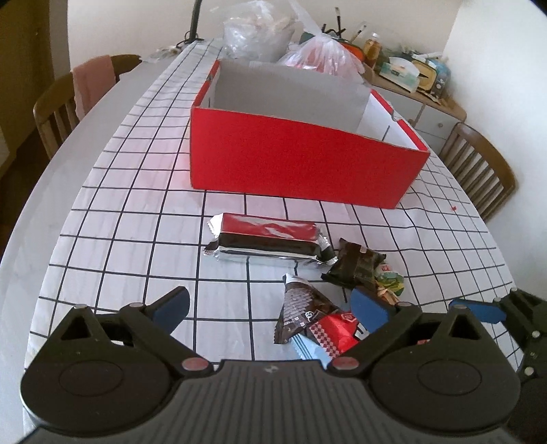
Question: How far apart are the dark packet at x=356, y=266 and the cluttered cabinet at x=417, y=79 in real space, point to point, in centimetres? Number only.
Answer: 97.4

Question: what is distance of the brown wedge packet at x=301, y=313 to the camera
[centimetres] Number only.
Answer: 18.1

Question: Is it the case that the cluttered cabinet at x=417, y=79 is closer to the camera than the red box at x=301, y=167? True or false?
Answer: false

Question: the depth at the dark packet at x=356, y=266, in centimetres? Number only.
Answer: 21.8

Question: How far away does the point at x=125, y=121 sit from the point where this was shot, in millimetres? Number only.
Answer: 349

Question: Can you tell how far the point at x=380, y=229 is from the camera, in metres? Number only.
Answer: 0.297

